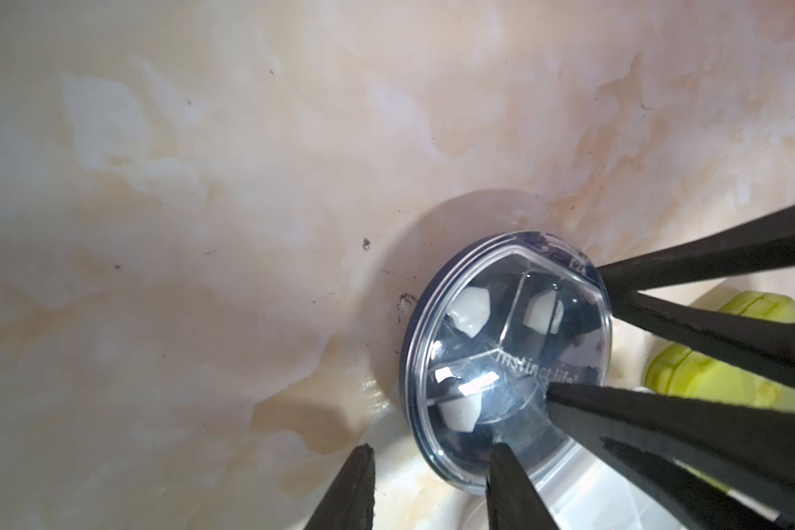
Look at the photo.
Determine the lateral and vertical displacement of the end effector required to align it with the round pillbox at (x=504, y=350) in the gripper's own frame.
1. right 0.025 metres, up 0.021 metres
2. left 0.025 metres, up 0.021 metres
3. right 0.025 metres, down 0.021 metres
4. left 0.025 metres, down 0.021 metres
1
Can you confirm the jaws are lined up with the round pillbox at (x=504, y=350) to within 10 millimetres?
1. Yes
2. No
2
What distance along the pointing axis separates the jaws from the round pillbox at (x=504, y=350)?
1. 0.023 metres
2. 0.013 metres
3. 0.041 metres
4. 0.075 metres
1
